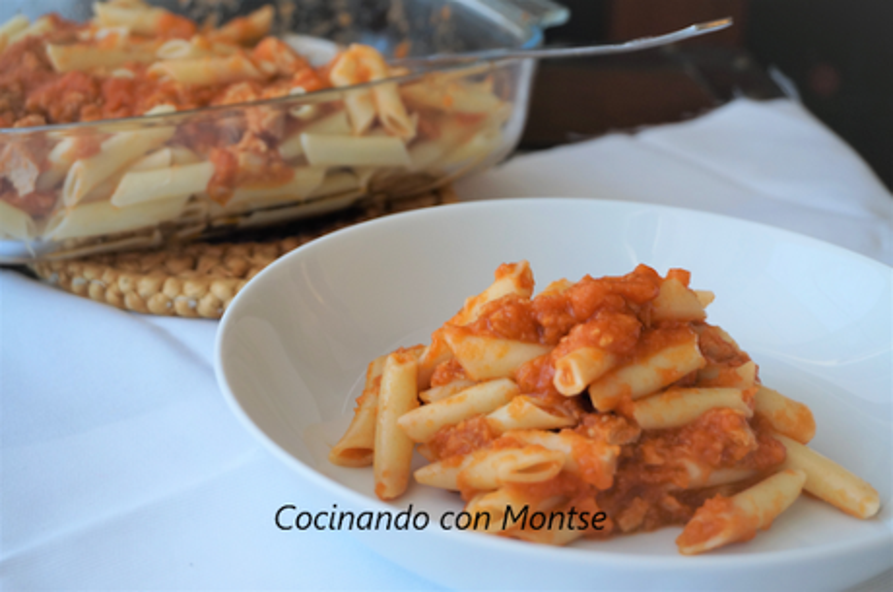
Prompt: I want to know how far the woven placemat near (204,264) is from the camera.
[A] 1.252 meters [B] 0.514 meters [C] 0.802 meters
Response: B

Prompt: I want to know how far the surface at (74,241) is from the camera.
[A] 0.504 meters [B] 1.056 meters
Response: A

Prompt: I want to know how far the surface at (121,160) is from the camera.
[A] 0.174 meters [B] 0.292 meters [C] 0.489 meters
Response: C

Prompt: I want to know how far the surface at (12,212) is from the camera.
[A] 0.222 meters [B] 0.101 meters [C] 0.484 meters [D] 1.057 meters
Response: C

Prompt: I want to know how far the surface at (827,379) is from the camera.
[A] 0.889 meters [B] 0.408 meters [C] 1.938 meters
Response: B

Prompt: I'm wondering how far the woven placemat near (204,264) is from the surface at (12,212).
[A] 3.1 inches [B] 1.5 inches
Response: A

